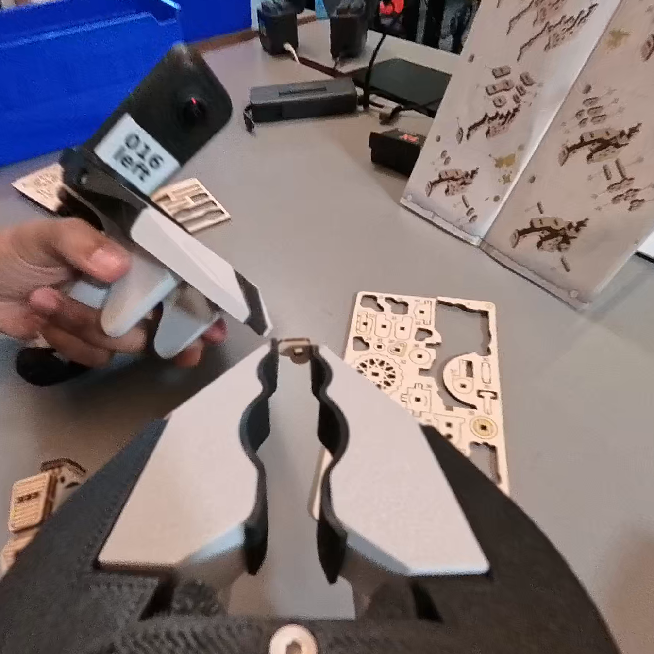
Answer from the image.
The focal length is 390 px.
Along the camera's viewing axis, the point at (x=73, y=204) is 9.5 inches out.
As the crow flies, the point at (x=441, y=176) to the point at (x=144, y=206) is 9.9 inches.
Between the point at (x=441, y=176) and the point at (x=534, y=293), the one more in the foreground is the point at (x=534, y=293).
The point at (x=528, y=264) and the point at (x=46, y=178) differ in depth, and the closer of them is the point at (x=528, y=264).
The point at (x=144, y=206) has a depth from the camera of 6.6 inches.
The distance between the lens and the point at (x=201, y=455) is 3.1 inches.
